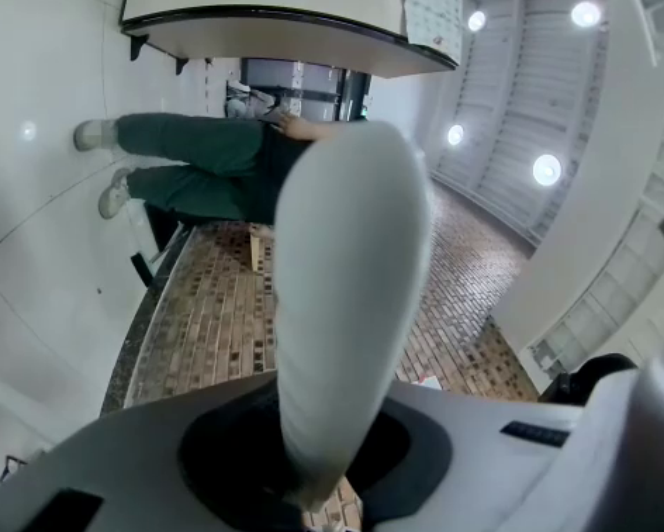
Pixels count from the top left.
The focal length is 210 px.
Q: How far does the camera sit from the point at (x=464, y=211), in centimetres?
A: It's roughly 347.2 centimetres from the lens.
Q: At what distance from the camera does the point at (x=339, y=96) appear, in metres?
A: I'd estimate 4.292 metres.
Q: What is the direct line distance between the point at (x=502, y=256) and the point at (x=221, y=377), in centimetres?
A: I get 314.9 centimetres.
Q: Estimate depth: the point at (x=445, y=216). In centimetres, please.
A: It's 301.0 centimetres away.
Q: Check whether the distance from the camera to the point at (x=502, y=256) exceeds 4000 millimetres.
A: no
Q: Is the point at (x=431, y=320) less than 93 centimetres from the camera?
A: no
